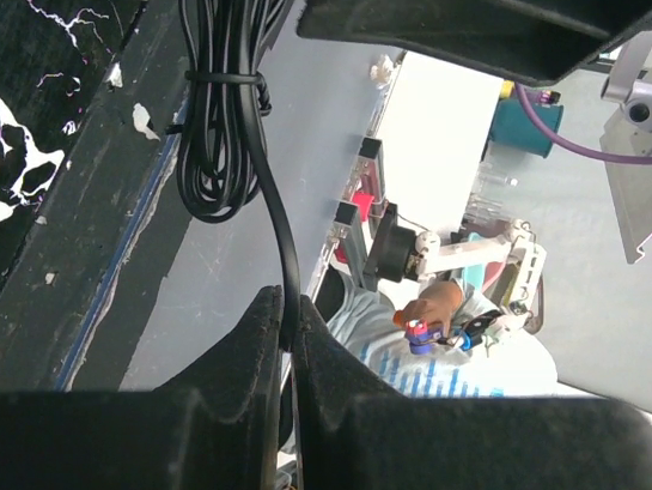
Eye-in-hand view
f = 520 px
Prompt: depth from camera for the spot at pixel (568, 173)
(in m)
Response: 2.640 m

Prompt: distance camera the spot at pixel (448, 199)
(in m)
Response: 2.483 m

Prompt: Is the spot at pixel (410, 127) further away from the camera than the spot at pixel (605, 49)?
Response: yes

Prompt: What's the distance from my viewpoint to the spot at pixel (151, 68) (m)?
Response: 0.253 m

Prompt: At what distance from the camera does the spot at pixel (165, 376) appear (m)?
Response: 0.367 m

Prompt: Depth of the spot at pixel (75, 197) from the viewer (m)?
Response: 0.228 m

